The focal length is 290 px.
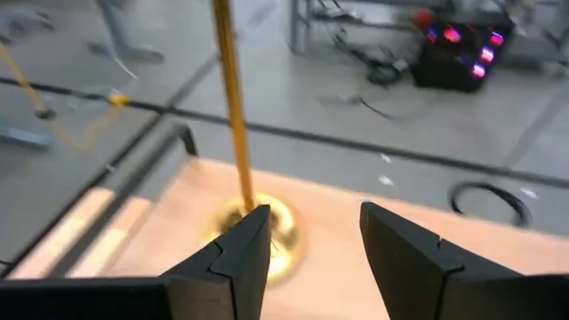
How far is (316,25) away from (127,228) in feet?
9.619

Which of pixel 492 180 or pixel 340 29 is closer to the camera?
pixel 492 180

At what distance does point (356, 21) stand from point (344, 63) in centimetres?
35.5

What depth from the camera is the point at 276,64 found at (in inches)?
93.39

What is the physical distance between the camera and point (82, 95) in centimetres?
204.5

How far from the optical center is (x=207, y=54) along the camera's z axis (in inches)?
98.03

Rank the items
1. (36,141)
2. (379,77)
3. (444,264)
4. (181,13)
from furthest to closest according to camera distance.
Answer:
1. (181,13)
2. (379,77)
3. (36,141)
4. (444,264)

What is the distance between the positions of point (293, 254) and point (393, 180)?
56.45 inches

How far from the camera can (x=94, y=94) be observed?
6.705ft

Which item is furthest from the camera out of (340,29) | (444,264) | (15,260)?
(340,29)

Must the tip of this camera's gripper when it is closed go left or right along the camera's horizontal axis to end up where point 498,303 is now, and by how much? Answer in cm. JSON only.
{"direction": "right", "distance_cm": 2.3}

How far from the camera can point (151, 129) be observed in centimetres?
177.8

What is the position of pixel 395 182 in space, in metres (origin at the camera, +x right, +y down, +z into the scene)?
(0.562, 0.102, 1.490)

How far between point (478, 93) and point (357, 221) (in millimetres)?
2328

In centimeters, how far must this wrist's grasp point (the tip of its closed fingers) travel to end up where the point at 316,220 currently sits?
9.3

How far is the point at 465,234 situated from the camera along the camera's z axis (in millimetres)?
191

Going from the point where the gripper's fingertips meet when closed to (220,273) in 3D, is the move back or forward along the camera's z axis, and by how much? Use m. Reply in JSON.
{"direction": "back", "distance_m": 0.051}

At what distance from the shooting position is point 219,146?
168.3 cm

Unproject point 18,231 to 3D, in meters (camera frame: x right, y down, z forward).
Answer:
(-1.214, 0.310, 1.289)

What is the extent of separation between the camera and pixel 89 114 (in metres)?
1.886

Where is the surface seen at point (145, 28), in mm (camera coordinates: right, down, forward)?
(-1421, -1357, 2868)

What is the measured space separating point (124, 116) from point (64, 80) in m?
0.782

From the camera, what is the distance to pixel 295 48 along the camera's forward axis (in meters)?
2.557

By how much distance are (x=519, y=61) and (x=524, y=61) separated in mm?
34

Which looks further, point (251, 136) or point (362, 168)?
point (251, 136)

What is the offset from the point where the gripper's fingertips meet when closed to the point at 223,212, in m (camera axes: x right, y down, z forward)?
(-0.053, 0.015, 0.088)

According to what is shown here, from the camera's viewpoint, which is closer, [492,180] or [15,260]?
[15,260]
